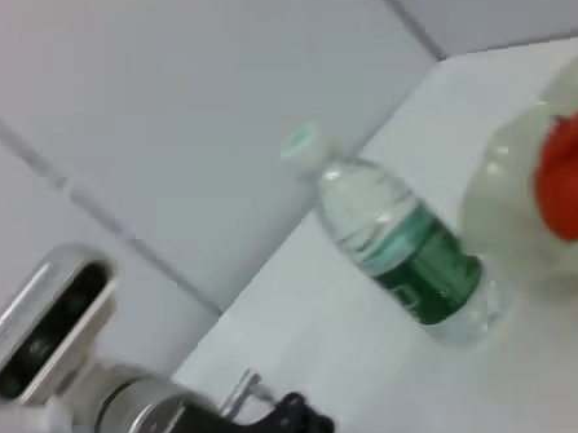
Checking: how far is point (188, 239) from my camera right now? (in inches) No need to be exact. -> 36 in
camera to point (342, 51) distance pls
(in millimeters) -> 917 mm
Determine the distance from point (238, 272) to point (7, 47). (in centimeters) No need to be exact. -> 35 cm
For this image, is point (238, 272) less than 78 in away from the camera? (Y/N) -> Y
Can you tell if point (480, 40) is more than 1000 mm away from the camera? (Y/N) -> N
